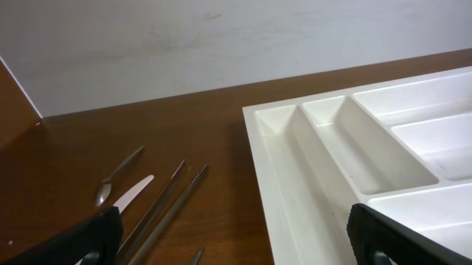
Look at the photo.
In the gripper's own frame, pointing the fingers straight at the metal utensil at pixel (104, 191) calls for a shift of 20 centimeters left and 16 centimeters down.
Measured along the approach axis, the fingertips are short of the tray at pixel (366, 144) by 24 centimeters.
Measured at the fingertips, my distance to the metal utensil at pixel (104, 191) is 33 centimeters.
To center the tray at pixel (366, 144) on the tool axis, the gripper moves 19 centimeters right and 10 centimeters down.
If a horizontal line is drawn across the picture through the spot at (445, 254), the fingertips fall above it.
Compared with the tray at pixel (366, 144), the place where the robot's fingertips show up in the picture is lower.
